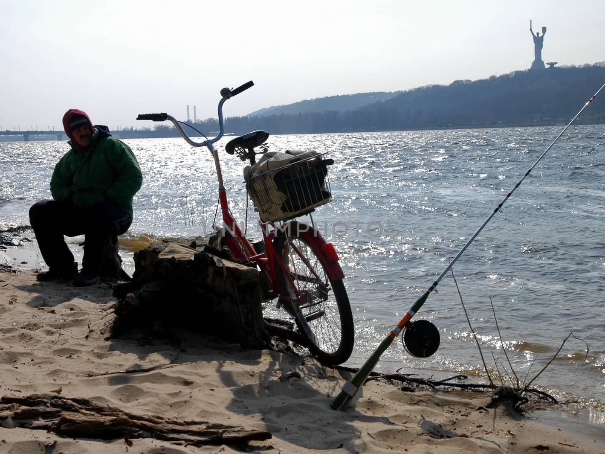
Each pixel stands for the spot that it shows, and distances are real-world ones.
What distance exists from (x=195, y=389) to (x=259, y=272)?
4.37ft

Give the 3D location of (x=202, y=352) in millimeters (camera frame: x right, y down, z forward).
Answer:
(-676, 846, 3690)

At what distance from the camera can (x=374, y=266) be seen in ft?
25.3

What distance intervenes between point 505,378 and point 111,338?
2.83m

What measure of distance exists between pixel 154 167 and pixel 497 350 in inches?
1444

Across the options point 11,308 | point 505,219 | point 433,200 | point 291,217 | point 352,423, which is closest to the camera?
point 352,423

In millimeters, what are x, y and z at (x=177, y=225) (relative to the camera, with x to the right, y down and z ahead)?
(-2860, -35, 12525)

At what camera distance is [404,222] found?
39.0 ft

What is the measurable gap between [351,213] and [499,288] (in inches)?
301

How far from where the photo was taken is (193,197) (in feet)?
61.0

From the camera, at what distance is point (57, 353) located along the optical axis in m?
3.47

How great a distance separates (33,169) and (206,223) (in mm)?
26271

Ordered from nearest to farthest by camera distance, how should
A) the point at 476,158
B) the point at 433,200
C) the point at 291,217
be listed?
the point at 291,217
the point at 433,200
the point at 476,158

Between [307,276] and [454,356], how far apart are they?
1.48 m

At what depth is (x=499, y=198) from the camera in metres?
15.4

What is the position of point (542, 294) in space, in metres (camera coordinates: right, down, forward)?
(2.67, 0.74, 6.09)

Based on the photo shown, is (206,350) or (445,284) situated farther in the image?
(445,284)

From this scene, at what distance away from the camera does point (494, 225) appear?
35.0 feet

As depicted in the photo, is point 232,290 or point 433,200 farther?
point 433,200

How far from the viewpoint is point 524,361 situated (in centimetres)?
439

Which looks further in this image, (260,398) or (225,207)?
(225,207)

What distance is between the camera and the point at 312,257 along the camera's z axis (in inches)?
153

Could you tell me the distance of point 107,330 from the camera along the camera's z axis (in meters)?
3.87
